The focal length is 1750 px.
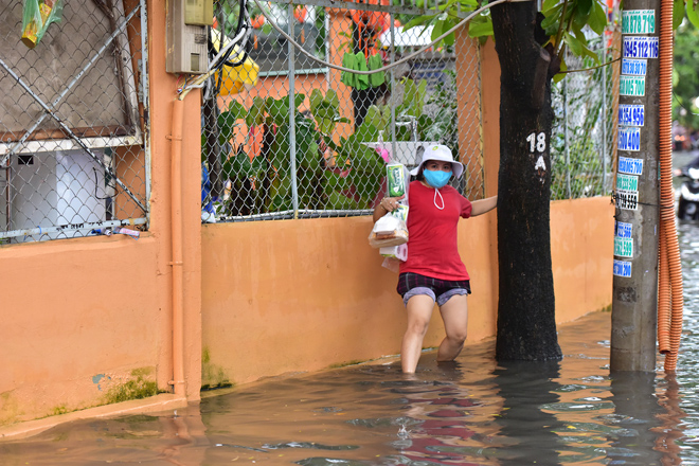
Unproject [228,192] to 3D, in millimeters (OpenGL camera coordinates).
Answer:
(-822, 276, -11828)

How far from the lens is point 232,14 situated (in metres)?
12.7

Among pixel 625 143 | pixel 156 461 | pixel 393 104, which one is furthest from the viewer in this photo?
pixel 393 104

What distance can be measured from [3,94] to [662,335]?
4722 millimetres

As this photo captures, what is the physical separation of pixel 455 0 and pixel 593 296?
6179 mm

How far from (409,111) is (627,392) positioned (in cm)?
394

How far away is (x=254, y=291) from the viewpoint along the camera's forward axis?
1141cm

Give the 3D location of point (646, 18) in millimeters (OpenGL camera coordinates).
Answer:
(1869, 1350, -10984)

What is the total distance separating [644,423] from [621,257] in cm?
213

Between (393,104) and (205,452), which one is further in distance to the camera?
(393,104)

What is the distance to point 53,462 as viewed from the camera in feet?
26.2

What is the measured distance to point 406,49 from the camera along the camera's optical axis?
50.0ft

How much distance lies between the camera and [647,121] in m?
11.2

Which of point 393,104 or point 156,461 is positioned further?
point 393,104

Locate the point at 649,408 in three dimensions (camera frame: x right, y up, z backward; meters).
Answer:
(1.74, -1.02, -10.13)

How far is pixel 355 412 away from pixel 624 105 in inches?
112

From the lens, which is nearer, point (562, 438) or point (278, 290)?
point (562, 438)

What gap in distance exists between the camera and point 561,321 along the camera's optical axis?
16.5 meters

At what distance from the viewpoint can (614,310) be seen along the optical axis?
1164 cm

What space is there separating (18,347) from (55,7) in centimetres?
186

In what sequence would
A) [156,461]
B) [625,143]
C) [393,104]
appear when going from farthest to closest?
[393,104] > [625,143] > [156,461]

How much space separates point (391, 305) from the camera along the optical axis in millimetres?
13258

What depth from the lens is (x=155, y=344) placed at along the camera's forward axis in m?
10.1
